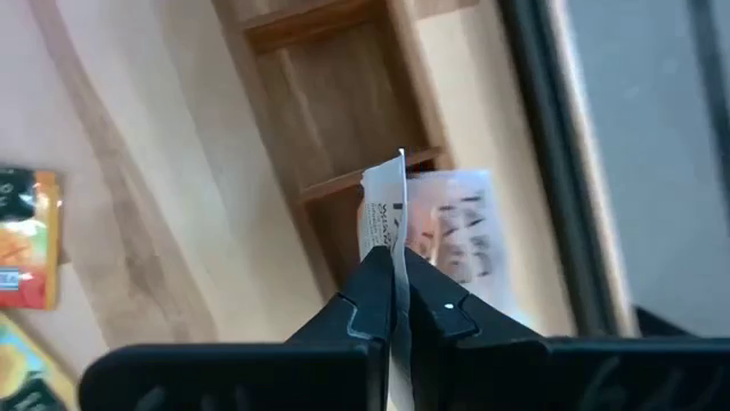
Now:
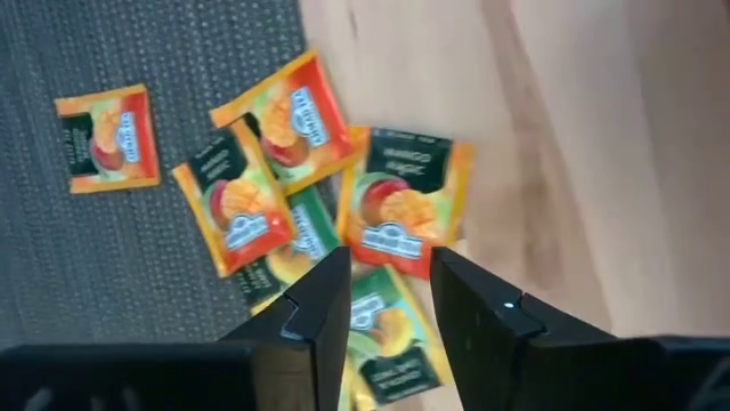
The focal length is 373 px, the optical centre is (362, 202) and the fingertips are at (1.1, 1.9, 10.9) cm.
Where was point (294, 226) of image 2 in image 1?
out of view
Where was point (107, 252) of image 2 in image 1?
out of view
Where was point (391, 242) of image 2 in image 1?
out of view
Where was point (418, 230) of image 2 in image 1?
[11, 260]
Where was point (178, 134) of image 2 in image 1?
out of view
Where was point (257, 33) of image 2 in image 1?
out of view
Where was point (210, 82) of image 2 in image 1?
out of view
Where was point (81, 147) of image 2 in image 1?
out of view
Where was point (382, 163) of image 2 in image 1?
out of view
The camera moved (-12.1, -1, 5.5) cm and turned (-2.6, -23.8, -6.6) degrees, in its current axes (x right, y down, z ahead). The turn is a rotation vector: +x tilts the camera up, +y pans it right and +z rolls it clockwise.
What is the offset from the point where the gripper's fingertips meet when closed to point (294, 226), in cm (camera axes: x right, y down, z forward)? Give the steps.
Same point in image 1: out of view, so can't triangulate
Depth by eye ≈ 21.3 cm
Right of the camera = (x - centre x) * depth / focal length = (294 - 362) * 21.3 / 373 = -3.9 cm
Down from the camera = (y - centre y) * depth / focal length = (226 - 202) * 21.3 / 373 = 1.4 cm
Offset = (right, down, depth) - fingertips = (-3.9, 1.4, 21.3) - (1.1, 1.9, 10.9) = (-5.0, -0.5, 10.4) cm
Is that point where the fingertips would close? no
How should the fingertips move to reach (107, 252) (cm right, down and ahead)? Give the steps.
Same point in image 1: out of view, so can't triangulate
Depth by eye ≈ 26.9 cm
Right of the camera ≈ -18.6 cm
Down from the camera ≈ 3.7 cm
Offset = (right, down, depth) - fingertips = (-18.6, 3.7, 26.9) - (1.1, 1.9, 10.9) = (-19.7, 1.8, 16.0) cm
Is that point where the fingertips would close? no
